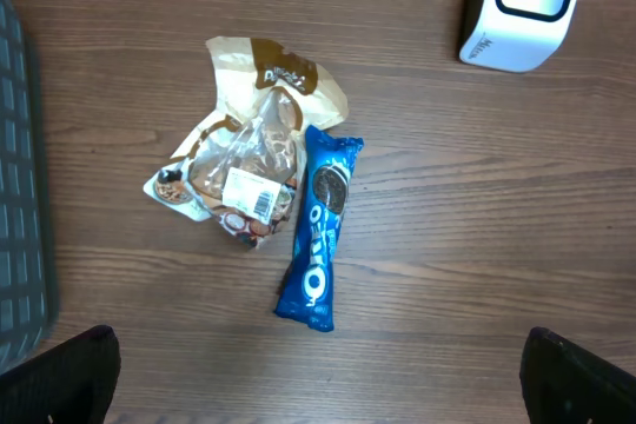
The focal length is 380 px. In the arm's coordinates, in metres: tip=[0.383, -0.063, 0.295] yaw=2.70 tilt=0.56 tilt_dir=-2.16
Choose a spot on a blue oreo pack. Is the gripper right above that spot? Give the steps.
Blue oreo pack: pixel (306, 299)
Spot straight below the gripper: (286, 272)
Error right in the picture ≈ 0.018 m
Error up in the picture ≈ -0.022 m
Picture right, in the arm's axes = (cos(yaw), sin(yaw)) = (cos(2.70), sin(2.70)) = (-0.904, 0.427)
Picture up, in the arm's axes = (-sin(yaw), cos(yaw)) = (-0.427, -0.904)
Move = error right × picture right + error up × picture up = 0.018 × (-0.904, 0.427) + (-0.022) × (-0.427, -0.904) = (-0.007, 0.028) m
Target = tip + move = (0.383, -0.063) + (-0.007, 0.028) = (0.376, -0.035) m
Length of the move = √((-0.007)² + 0.028²) = 0.029 m
Lined up (within 0.02 m)? 0.029 ≥ 0.02, so no
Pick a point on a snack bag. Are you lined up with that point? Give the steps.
Snack bag: pixel (227, 181)
Spot straight below the gripper: (286, 272)
Error right in the picture ≈ -0.056 m
Error up in the picture ≈ 0.085 m
Picture right, in the arm's axes = (cos(yaw), sin(yaw)) = (cos(2.70), sin(2.70)) = (-0.904, 0.427)
Picture up, in the arm's axes = (-sin(yaw), cos(yaw)) = (-0.427, -0.904)
Move = error right × picture right + error up × picture up = -0.056 × (-0.904, 0.427) + 0.085 × (-0.427, -0.904) = (0.014, -0.101) m
Target = tip + move = (0.383, -0.063) + (0.014, -0.101) = (0.397, -0.164) m
Length of the move = √(0.014² + (-0.101)²) = 0.102 m
Lined up (within 0.02 m)? 0.102 ≥ 0.02, so no
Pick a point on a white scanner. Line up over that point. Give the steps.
White scanner: pixel (516, 28)
Spot straight below the gripper: (286, 272)
Error right in the picture ≈ 0.217 m
Error up in the picture ≈ 0.240 m
Picture right, in the arm's axes = (cos(yaw), sin(yaw)) = (cos(2.70), sin(2.70)) = (-0.904, 0.427)
Picture up, in the arm's axes = (-sin(yaw), cos(yaw)) = (-0.427, -0.904)
Move = error right × picture right + error up × picture up = 0.217 × (-0.904, 0.427) + 0.240 × (-0.427, -0.904) = (-0.299, -0.124) m
Target = tip + move = (0.383, -0.063) + (-0.299, -0.124) = (0.084, -0.187) m
Length of the move = √((-0.299)² + (-0.124)²) = 0.324 m
Already lined up (within 0.02 m)? 0.324 ≥ 0.02, so no
